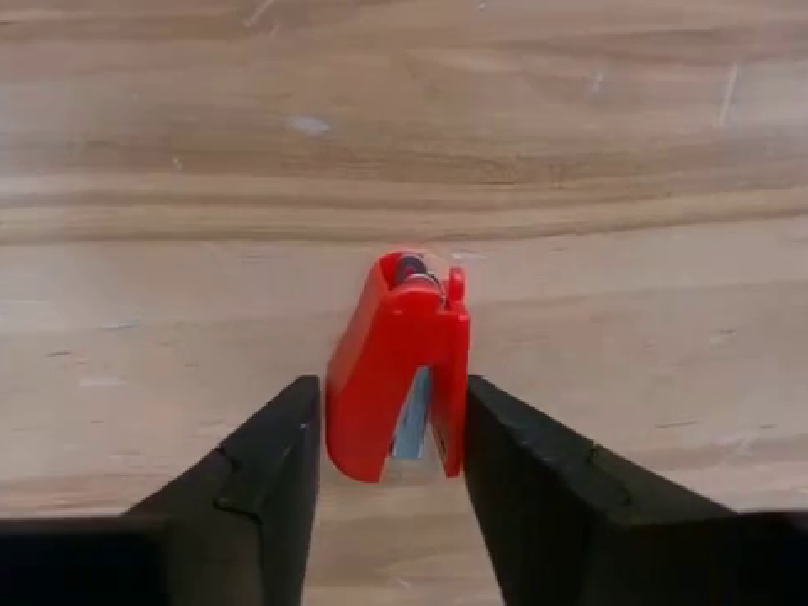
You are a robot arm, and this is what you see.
<question>In the real world, how long is the small red stapler? I need it in cm. Reply in plain English.</question>
<answer>Maybe 4.0 cm.</answer>
<question>Say the depth of the small red stapler. I need it in cm. Reply in plain English.</question>
<answer>It's about 9.8 cm away.</answer>
<question>Can I get the width of the small red stapler? I need it in cm. Reply in plain English.</question>
<answer>About 2.6 cm across.</answer>
